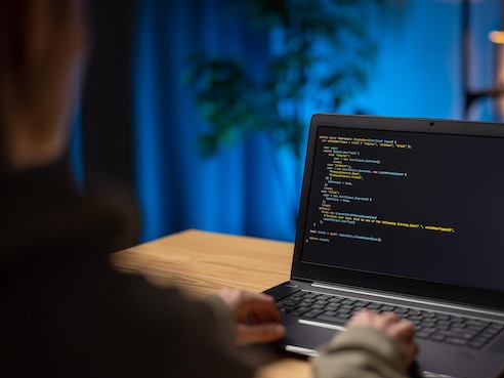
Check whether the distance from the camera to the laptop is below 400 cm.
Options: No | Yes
Yes
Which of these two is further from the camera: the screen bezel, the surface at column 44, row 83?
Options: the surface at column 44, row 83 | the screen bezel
the screen bezel
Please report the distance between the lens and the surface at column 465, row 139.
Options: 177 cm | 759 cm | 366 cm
177 cm
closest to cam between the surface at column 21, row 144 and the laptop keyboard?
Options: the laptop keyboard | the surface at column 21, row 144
the surface at column 21, row 144
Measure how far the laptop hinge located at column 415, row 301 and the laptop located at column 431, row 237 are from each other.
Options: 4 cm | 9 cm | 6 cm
9 cm
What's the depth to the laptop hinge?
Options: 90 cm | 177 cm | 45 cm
177 cm
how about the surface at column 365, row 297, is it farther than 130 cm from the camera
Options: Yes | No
Yes
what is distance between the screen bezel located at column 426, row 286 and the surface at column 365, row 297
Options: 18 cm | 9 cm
9 cm
